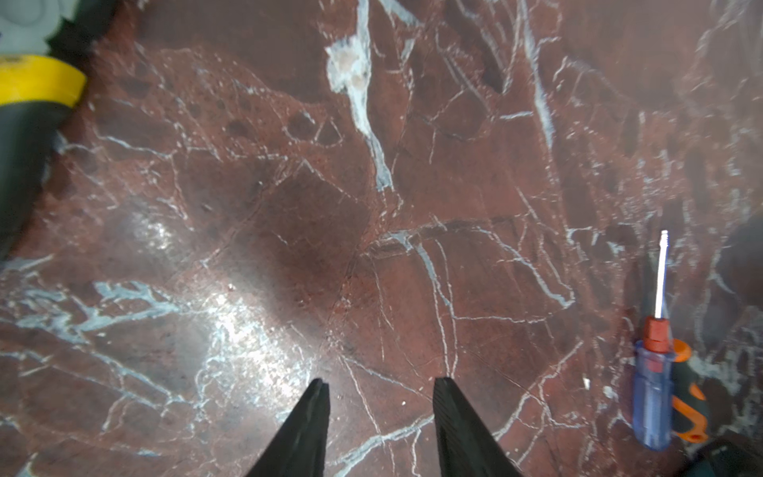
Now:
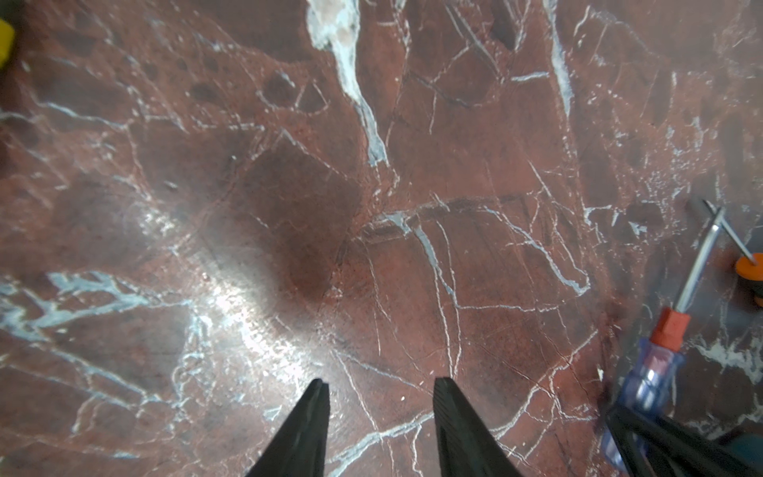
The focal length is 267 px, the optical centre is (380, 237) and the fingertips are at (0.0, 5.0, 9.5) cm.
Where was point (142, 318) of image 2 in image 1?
[173, 324]
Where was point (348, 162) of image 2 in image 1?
[358, 187]
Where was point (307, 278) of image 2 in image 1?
[320, 289]
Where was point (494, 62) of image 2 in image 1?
[485, 103]
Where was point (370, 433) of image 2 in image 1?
[373, 436]
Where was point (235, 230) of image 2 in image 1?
[258, 246]
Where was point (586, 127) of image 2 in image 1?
[566, 158]
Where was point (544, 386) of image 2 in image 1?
[534, 394]
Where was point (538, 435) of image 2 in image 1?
[530, 441]
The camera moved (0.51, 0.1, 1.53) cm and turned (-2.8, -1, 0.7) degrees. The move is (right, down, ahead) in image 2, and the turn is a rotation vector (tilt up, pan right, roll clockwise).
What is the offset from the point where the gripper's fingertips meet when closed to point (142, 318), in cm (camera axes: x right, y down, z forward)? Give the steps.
In image 1: (173, 324)
Lens distortion: small
Corrected for the turn = (173, 324) rotated by (2.8, 1, -0.7) degrees = (184, 311)
Parallax in x = 184 - 142 = 42 px
Pixels from centre = 184 - 380 = -196 px
Depth = (focal length * move right - pixels from centre * move ahead) / parallax = (267 * 0.51 - (-196) * 1.53) / 42 = (136.17 - (-299.88)) / 42 = 436.05 / 42 = 10.4 cm
Right of the camera: about -9.3 cm
Down from the camera: about 3.0 cm
From the fingertips = (right, down, depth) - fingertips = (-9.3, 3.0, 10.4) - (0.0, 5.0, 9.5) = (-9.3, -2.0, 0.9) cm
Between the fingers? no
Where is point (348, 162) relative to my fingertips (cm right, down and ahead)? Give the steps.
In image 1: (358, 187)
Lens distortion: small
Corrected for the turn = (358, 187) rotated by (2.8, 1, -0.7) degrees = (362, 174)
Parallax in x = 362 - 348 = 14 px
Pixels from centre = 362 - 380 = -18 px
Depth = (focal length * move right - pixels from centre * move ahead) / parallax = (267 * 0.51 - (-18) * 1.53) / 14 = (136.17 - (-27.54)) / 14 = 163.71 / 14 = 11.7 cm
Right of the camera: about -1.4 cm
Down from the camera: about -3.1 cm
From the fingertips = (right, down, depth) - fingertips = (-1.4, -3.1, 11.7) - (0.0, 5.0, 9.5) = (-1.4, -8.1, 2.2) cm
Between the fingers? no
